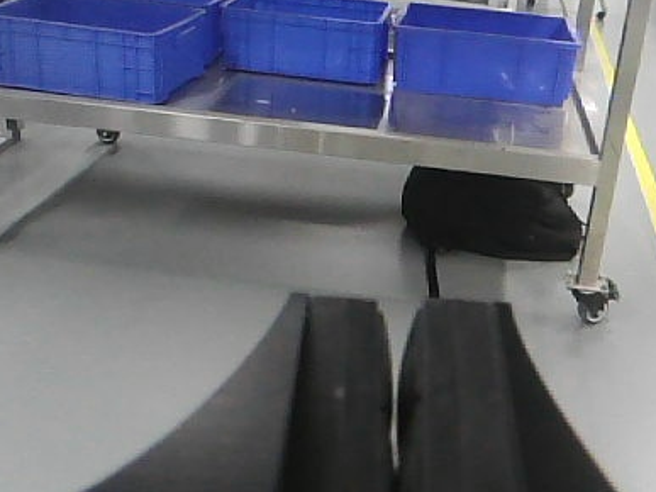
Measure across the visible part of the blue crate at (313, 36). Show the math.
True size ≈ 41.0 cm
Opposite edges: (224, 27), (387, 44)
Size in pixels = √((387 - 224)² + (44 - 27)²) = 164 px
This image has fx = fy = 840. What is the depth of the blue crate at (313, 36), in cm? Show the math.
Distance = focal length · true size / size in pixels = 840 · 41.0 / 164 = 210.0 cm
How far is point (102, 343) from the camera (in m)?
1.63
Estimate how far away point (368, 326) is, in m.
0.10
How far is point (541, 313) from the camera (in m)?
1.87
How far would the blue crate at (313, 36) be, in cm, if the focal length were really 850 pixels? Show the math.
Distance = focal length · true size / size in pixels = 850 · 41.0 / 164 = 212.5 cm
